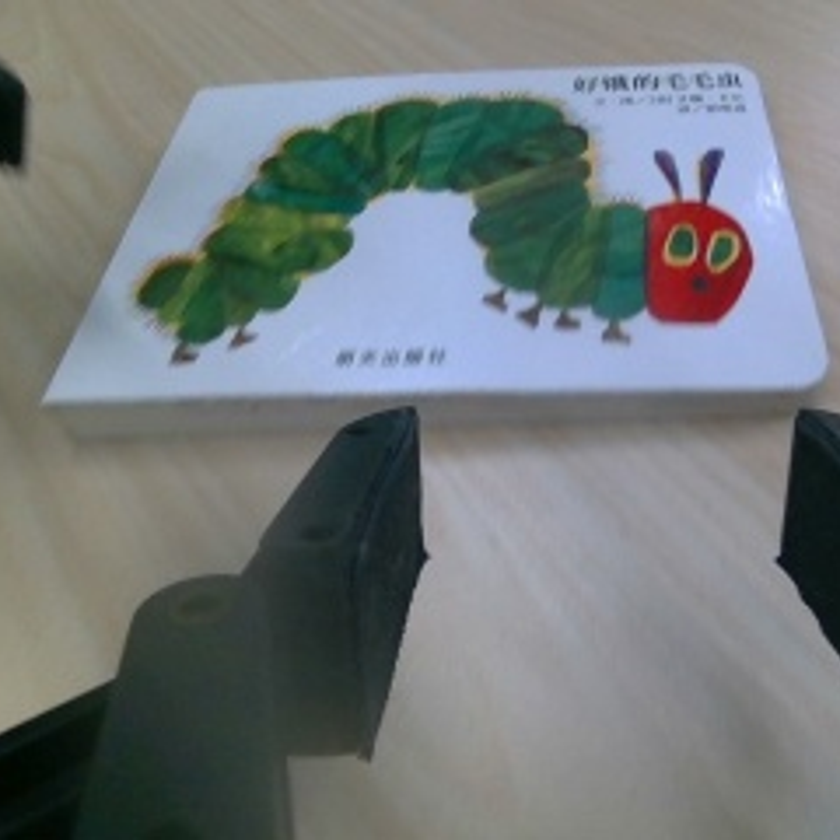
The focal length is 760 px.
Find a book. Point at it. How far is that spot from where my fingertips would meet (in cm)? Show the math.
Where the fingertips would meet: pixel (597, 478), depth ≈ 11.2 cm
Book: pixel (446, 246), depth ≈ 19.2 cm
Ahead = object depth - fingertip depth = 19.2 - 11.2 = 8.0 cm
Right of the fingertips ≈ -3.2 cm
Down from the fingertips ≈ -5.2 cm
Total distance = √(ahead² + right² + down²) = √(8.0² + (-3.2)² + (-5.2)²) = 10.1 cm
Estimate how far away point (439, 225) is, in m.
0.197
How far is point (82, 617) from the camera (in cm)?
15.8
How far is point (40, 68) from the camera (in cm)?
29.6
